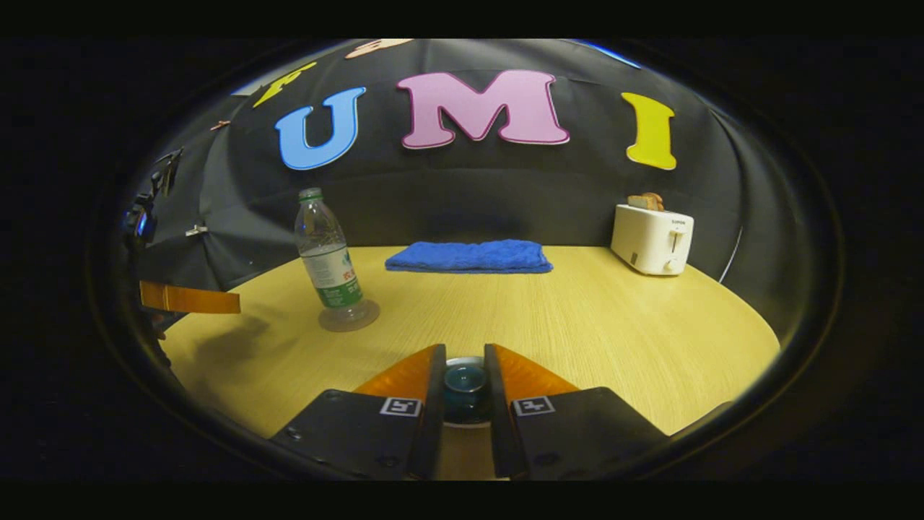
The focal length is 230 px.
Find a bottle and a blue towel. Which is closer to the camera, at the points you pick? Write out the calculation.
Bottle: at (351, 311), depth ≈ 31.1 cm
Blue towel: at (505, 255), depth ≈ 51.4 cm
Comparison: 31.1 < 51.4
Answer: bottle
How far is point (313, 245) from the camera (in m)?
0.252
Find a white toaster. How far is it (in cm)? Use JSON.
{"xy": [652, 233], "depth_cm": 34.6}
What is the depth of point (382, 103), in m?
0.433
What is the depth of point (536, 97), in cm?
38.8
